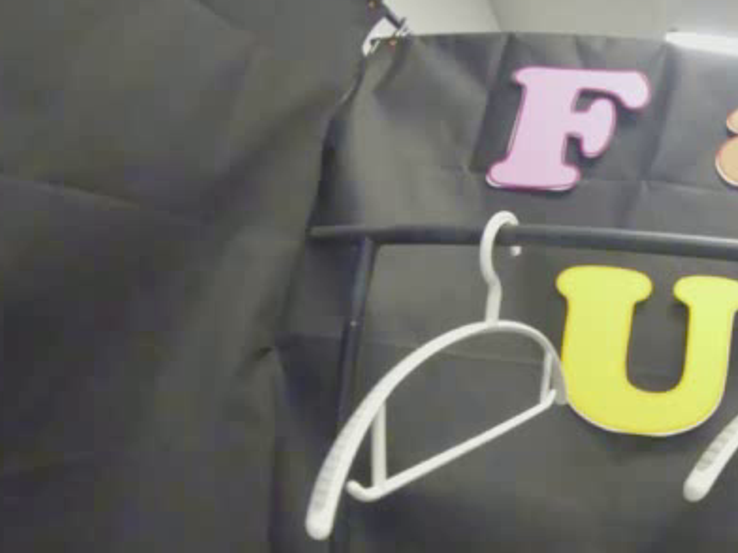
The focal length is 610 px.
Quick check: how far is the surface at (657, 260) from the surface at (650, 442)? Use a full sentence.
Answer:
The straight-line distance between the surface at (657, 260) and the surface at (650, 442) is 37.1 cm.
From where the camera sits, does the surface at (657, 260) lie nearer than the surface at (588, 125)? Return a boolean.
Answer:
true
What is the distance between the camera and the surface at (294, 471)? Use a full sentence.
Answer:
The camera is separated from the surface at (294, 471) by 113.3 cm.
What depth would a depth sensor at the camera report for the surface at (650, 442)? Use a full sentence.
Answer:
The picture puts the surface at (650, 442) at a depth of 85.9 cm.
